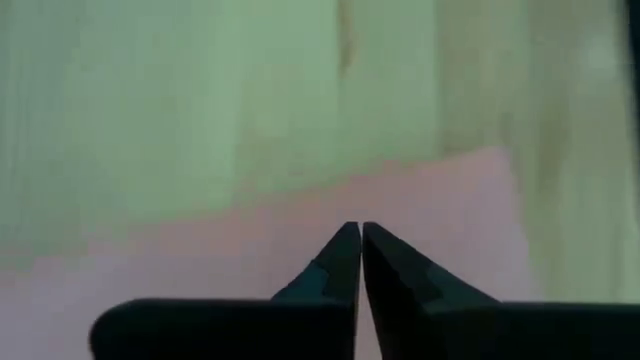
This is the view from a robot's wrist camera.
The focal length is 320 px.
> need distance the spot at pixel (46,15) to the pink sheet at pixel (420,209)
In centimeters, please. Roughly is fine.
The real-world distance between the spot at pixel (46,15) and the pink sheet at pixel (420,209) is approximately 17 cm.
> Distance of the spot at pixel (235,194) from the lens? In centimeters, please. Roughly is fine.
From where the picture was taken, the spot at pixel (235,194) is about 13 cm away.
> Work out how far the pink sheet at pixel (420,209) is from the camera's viewpoint. In centimeters, please. Roughly is fine.
Relative to the camera, the pink sheet at pixel (420,209) sits at a depth of 14 cm.
> Can you tell how far the spot at pixel (166,228) is from the camera? In centimeters, please. Roughly is fine.
Measured from the camera, the spot at pixel (166,228) is 12 cm away.
> Distance of the spot at pixel (298,14) from the lens? In centimeters, please. Roughly is fine.
From the look of it, the spot at pixel (298,14) is 14 cm from the camera.
> What's the 3D distance the spot at pixel (298,14) to the spot at pixel (166,228)? In centimeters, please. Roughly is fine.
In the real scene, the spot at pixel (298,14) and the spot at pixel (166,228) are separated by 11 cm, point to point.
> How far from the spot at pixel (179,227) is the spot at pixel (190,66)? In centimeters, please. Roughly is fine.
In the real scene, the spot at pixel (190,66) and the spot at pixel (179,227) are separated by 7 cm, point to point.
> So how far away from us is the spot at pixel (190,66) in this picture? In centimeters, please. Roughly is fine.
In camera coordinates, the spot at pixel (190,66) has a depth of 13 cm.
